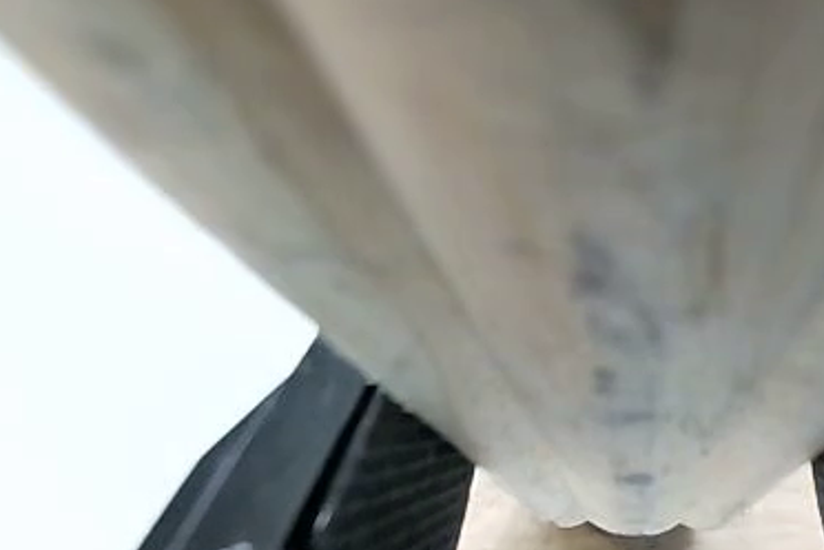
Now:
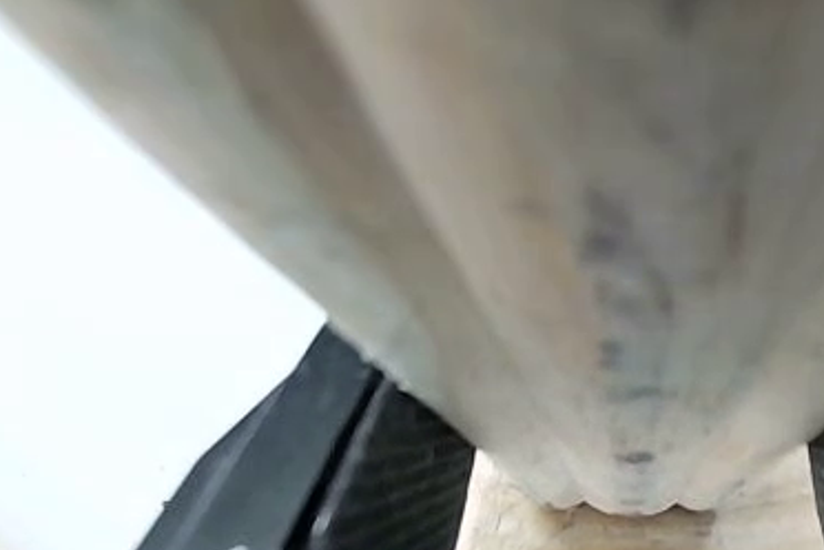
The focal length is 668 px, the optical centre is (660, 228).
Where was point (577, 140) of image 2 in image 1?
moved
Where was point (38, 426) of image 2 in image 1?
out of view
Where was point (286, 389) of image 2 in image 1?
on the gripper
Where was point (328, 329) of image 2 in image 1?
on the gripper
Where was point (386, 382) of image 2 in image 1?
on the gripper
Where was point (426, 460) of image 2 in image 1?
on the gripper
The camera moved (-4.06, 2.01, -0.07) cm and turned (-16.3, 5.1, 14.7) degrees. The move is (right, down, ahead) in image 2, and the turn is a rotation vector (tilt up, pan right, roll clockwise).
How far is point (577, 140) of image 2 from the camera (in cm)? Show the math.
In image 1: it moved, so can't triangulate
Depth by eye: about 3.8 cm
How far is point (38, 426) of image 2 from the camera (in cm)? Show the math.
In image 1: out of view, so can't triangulate
Depth by eye: about 12.7 cm
